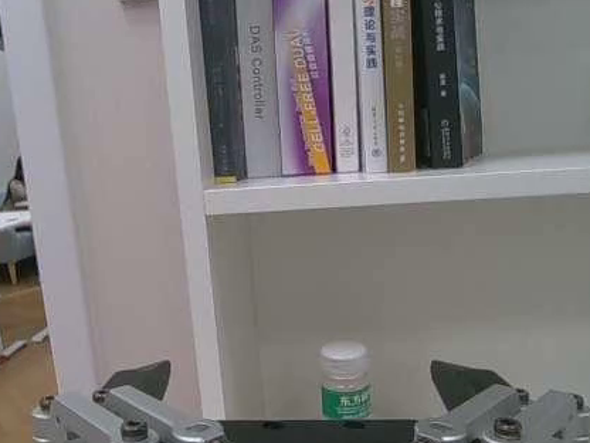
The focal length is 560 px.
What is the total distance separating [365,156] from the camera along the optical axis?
0.448 meters

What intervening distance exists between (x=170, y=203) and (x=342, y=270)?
21.5 centimetres

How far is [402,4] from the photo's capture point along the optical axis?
41.3 cm

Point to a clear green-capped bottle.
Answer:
(343, 381)

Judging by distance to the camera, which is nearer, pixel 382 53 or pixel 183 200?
pixel 183 200

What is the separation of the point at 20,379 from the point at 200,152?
2.755 metres

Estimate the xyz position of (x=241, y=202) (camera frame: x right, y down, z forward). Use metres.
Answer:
(-0.038, -0.013, 0.399)

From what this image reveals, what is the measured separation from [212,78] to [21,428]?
7.466 feet

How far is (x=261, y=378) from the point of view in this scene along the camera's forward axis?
0.676 metres

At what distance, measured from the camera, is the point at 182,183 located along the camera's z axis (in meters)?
0.399

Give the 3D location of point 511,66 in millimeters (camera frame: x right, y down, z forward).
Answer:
(229, -164, 607)

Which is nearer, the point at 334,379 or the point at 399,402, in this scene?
the point at 334,379

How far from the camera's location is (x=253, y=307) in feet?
2.109

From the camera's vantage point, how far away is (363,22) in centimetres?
43.0

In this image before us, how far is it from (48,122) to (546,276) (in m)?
0.597

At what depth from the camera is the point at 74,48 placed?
2.064 ft

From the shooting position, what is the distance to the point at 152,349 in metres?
0.685
